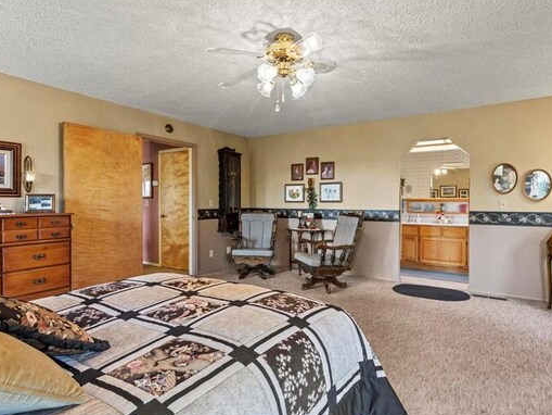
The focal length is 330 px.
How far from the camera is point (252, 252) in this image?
5.12 metres

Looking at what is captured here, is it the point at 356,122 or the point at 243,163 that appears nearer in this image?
the point at 356,122

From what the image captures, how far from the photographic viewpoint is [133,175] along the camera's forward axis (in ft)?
14.1

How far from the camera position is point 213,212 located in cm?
565

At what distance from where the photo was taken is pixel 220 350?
1.17 meters

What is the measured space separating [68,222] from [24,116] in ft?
3.79

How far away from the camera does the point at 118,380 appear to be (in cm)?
101

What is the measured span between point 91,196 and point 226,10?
273 cm

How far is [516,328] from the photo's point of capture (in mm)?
3086

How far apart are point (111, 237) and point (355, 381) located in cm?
345

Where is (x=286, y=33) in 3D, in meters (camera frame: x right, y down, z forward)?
(0.08, -1.24, 2.35)

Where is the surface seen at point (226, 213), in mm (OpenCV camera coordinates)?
(-849, 98, 5771)

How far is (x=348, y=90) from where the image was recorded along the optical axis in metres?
3.66

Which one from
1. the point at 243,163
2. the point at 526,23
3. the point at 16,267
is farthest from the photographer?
the point at 243,163

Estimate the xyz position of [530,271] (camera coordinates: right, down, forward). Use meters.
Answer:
(3.08, 0.76, 3.94)

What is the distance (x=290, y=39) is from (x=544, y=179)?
352 cm

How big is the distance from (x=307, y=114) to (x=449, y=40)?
2387 mm

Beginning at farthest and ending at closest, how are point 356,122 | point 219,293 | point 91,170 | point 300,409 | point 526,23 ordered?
point 356,122 > point 91,170 > point 526,23 > point 219,293 > point 300,409

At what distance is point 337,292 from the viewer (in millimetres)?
4388

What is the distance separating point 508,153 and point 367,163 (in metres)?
1.85

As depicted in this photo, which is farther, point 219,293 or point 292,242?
point 292,242

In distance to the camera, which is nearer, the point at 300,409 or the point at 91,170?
the point at 300,409

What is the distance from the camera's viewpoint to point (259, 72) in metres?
2.54
